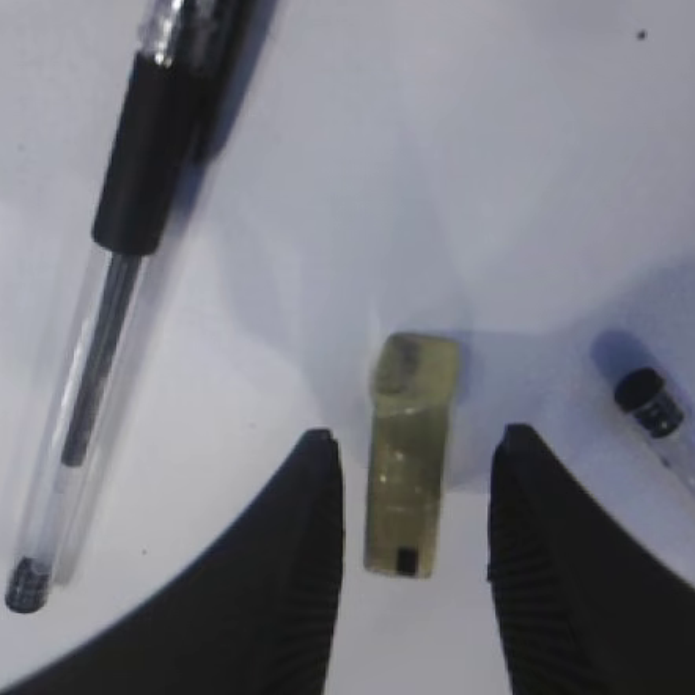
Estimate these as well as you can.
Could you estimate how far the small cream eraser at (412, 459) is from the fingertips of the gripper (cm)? ~0.7cm
